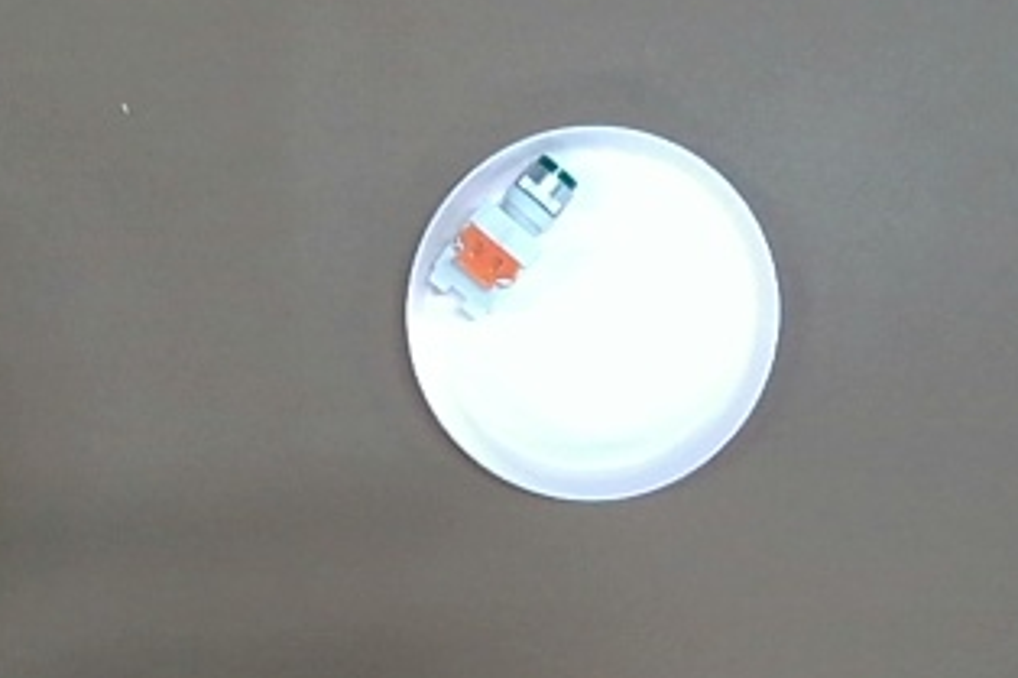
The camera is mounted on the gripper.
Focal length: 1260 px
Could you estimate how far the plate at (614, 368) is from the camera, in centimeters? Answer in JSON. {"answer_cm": 63.9}
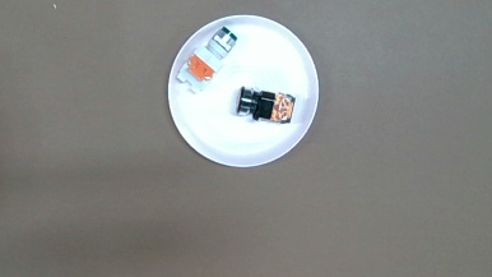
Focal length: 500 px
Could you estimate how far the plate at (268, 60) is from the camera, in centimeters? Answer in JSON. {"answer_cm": 61.3}
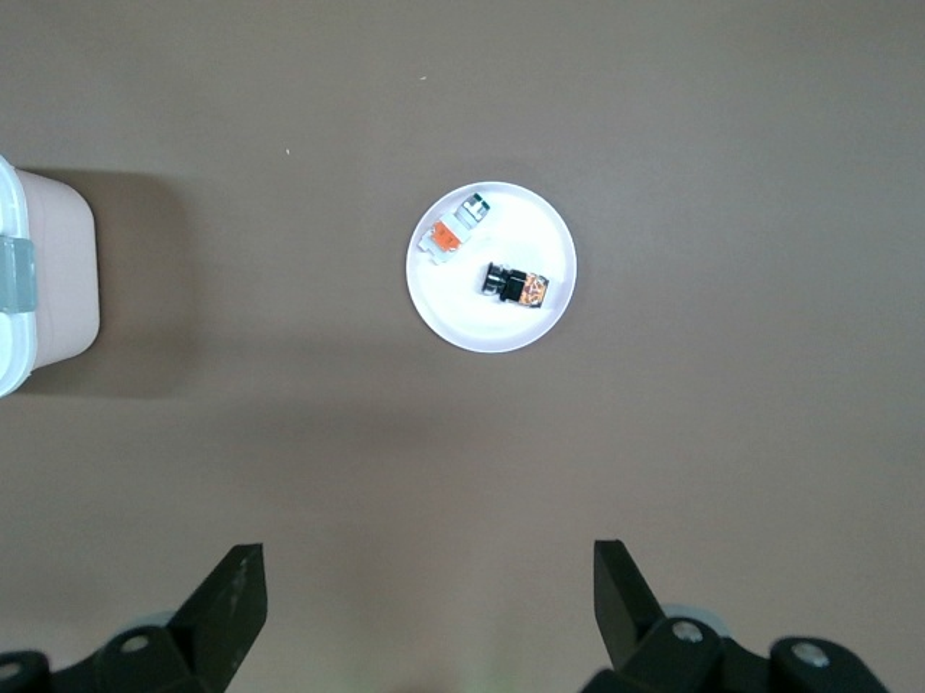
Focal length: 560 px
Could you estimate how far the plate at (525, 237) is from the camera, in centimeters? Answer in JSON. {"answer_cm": 61.6}
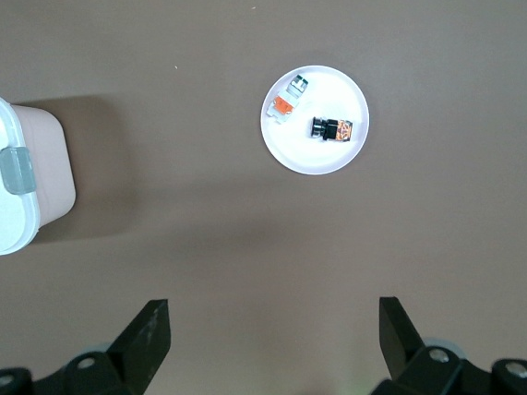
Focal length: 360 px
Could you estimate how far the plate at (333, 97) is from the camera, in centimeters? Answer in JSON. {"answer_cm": 61.6}
